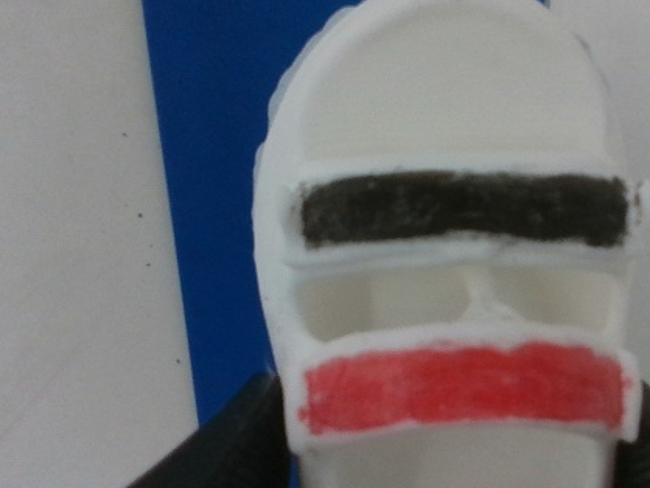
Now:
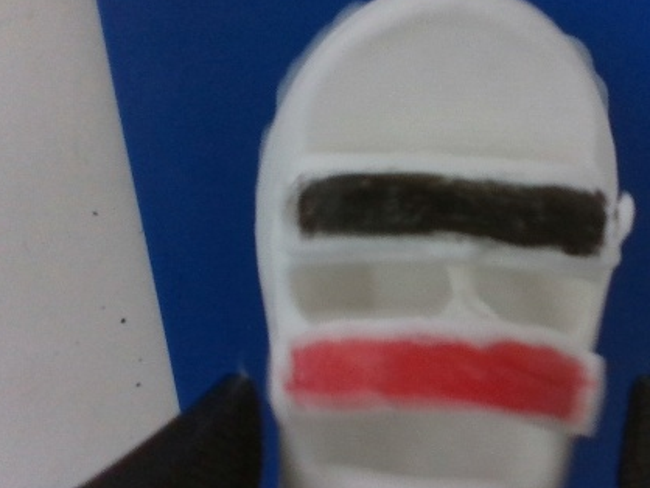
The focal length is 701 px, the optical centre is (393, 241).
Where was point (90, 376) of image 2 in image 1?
[116, 271]
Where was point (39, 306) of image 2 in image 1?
[82, 218]
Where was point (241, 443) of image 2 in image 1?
on the gripper
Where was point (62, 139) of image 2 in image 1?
[110, 97]
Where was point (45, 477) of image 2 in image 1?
[75, 350]
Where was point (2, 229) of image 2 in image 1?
[59, 160]
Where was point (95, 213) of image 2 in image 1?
[129, 150]
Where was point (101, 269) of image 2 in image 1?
[131, 191]
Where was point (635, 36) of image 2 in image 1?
hidden
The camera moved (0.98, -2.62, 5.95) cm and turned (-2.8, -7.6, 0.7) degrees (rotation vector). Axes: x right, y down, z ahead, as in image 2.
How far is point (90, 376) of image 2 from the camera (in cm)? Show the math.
Match in image 1: (116, 271)
Lens distortion: small
Without the rotation = (116, 271) rotated by (2.8, 7.6, -0.7) degrees = (219, 239)
Shift in y = 239 - 376 = -137 px
Pixels from centre = 239 - 241 = -2 px
Depth = (focal length * move down - pixels from centre * move ahead) / shift = (701 * (-2.62) - (-2) * 5.95) / (-137) = (-1836.62 - (-11.9)) / (-137) = -1824.72 / (-137) = 13.3 cm
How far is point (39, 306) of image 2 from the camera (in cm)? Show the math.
Match in image 1: (82, 218)
Lens distortion: small
Without the rotation = (82, 218) rotated by (2.8, 7.6, -0.7) degrees = (187, 189)
Shift in x = 187 - 39 = 148 px
Pixels from centre = 187 - 393 = -206 px
Depth = (focal length * move right - pixels from centre * move ahead) / shift = (701 * 0.98 - (-206) * 5.95) / 148 = (686.98 - (-1225.7)) / 148 = 1912.68 / 148 = 12.9 cm
